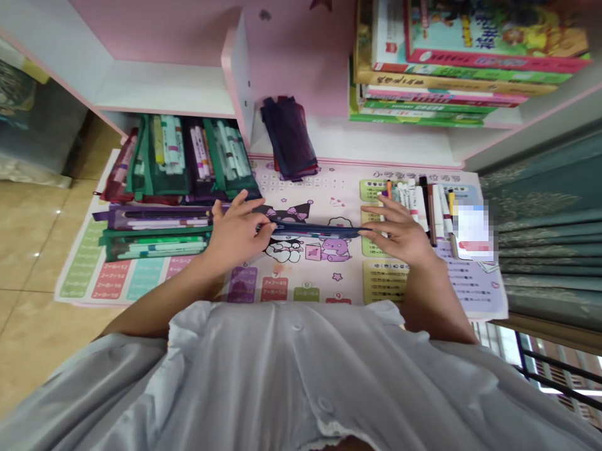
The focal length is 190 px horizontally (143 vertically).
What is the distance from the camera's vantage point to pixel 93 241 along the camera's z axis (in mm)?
323

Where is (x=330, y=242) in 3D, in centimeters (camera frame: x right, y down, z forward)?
(5.7, 4.6, 39.3)

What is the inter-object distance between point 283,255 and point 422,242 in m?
0.226

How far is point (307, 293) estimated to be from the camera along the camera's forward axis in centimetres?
36.1

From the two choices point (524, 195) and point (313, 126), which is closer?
point (313, 126)

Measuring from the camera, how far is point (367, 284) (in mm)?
382

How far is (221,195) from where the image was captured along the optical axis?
0.349 meters

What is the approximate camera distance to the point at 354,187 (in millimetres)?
436

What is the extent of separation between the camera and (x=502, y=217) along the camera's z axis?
0.994 metres

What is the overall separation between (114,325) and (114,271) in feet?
0.456

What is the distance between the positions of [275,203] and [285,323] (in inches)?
11.03

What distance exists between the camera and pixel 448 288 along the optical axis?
321 mm

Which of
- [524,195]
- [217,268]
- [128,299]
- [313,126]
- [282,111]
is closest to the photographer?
[217,268]

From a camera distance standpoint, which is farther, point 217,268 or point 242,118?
point 242,118

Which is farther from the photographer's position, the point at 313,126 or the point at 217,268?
the point at 313,126

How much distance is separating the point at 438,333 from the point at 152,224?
51.8 centimetres

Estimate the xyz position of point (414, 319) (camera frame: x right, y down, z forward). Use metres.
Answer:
(0.180, 0.199, 0.329)

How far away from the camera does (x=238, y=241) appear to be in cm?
24.0

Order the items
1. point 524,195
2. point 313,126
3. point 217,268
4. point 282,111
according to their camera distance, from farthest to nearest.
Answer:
1. point 524,195
2. point 313,126
3. point 282,111
4. point 217,268

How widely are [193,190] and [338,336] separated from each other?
0.364 metres

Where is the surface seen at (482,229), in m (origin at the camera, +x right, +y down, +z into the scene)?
(0.359, 0.010, 0.424)

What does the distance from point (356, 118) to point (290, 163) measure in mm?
146

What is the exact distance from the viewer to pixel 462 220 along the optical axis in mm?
419
